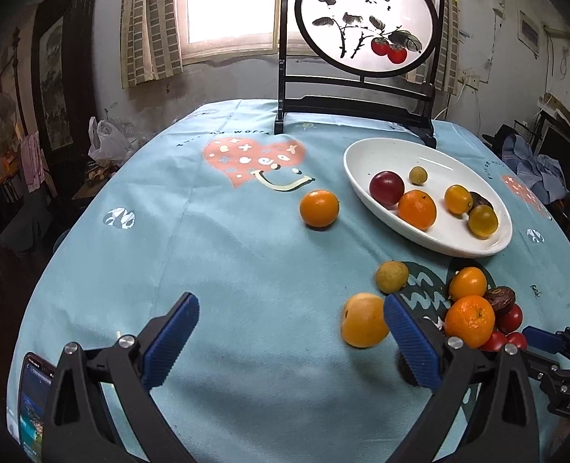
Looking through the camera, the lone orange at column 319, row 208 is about 214 millimetres away.
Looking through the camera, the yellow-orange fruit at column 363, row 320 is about 131 millimetres away.
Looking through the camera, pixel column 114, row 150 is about 791 millimetres away.
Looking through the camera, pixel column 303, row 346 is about 146 millimetres away.
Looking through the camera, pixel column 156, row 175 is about 280 millimetres away.
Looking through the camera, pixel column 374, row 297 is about 143 millimetres away.
